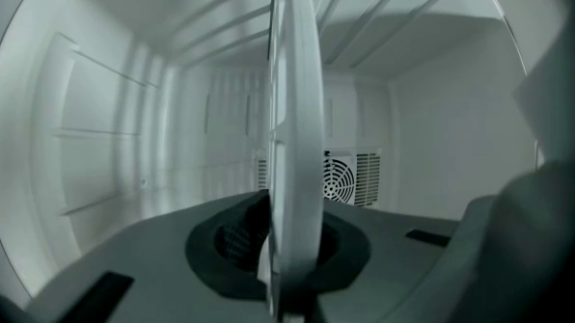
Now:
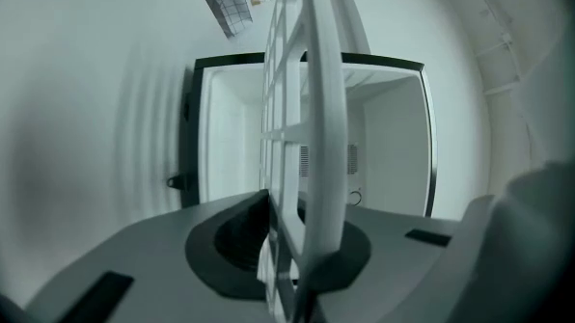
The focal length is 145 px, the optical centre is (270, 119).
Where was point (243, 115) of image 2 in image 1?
[164, 88]
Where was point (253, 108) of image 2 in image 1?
[184, 75]
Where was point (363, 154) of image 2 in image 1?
[388, 170]
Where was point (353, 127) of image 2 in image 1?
[375, 121]
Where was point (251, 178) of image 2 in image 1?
hidden
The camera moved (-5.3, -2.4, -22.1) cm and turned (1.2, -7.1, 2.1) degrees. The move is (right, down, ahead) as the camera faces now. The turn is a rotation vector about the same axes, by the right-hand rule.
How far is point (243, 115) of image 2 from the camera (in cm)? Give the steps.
Match in image 1: (164, 88)
Lens distortion: too large to triangulate
Depth by eye ≈ 42.5 cm
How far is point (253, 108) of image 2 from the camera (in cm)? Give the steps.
Match in image 1: (184, 75)
Lens distortion: too large to triangulate
Depth by eye ≈ 43.1 cm
